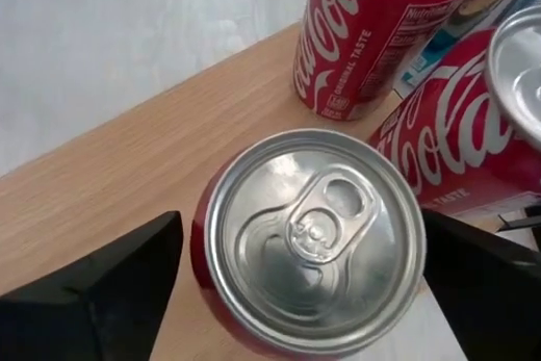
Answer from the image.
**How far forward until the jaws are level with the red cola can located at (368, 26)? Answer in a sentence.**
The along-axis distance from the fingertips to the red cola can located at (368, 26) works out to 54 mm.

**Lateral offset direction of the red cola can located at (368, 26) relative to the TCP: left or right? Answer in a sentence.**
To center on the red cola can located at (368, 26), the arm must translate right.

